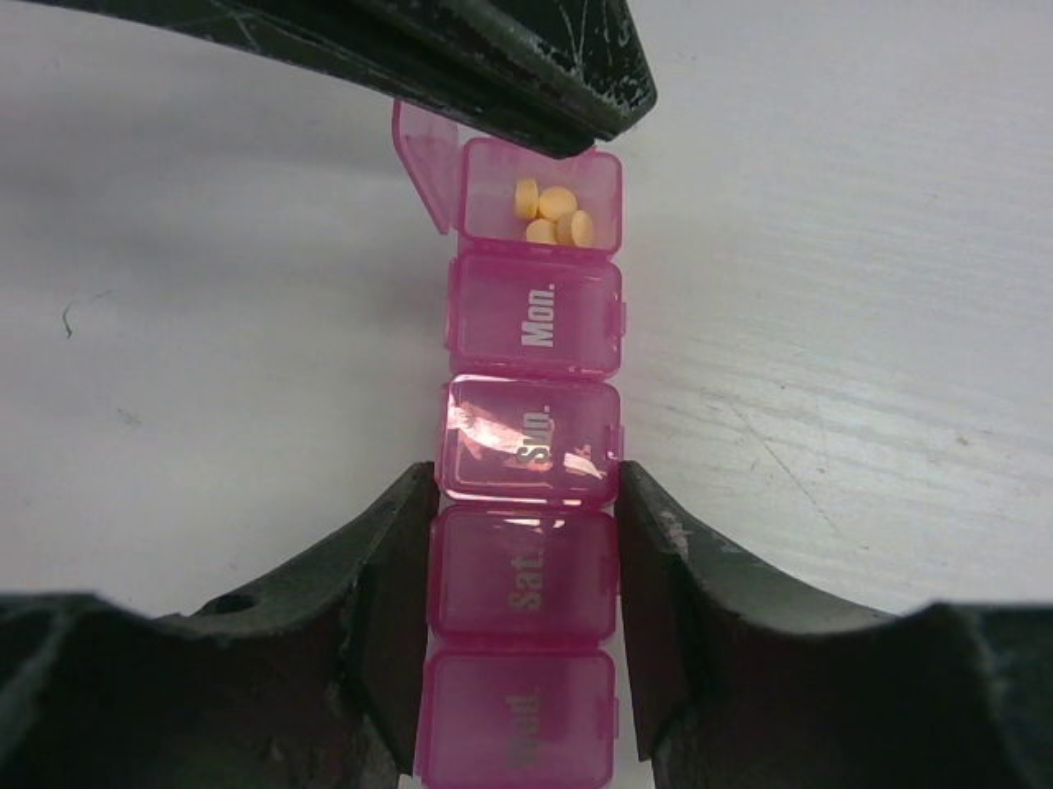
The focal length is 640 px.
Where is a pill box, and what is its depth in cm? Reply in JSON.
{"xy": [524, 442], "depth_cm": 13.5}
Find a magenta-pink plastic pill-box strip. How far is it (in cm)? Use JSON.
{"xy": [520, 705], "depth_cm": 12.6}
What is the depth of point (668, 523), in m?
0.103
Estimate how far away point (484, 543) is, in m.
0.130
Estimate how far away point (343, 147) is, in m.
0.184
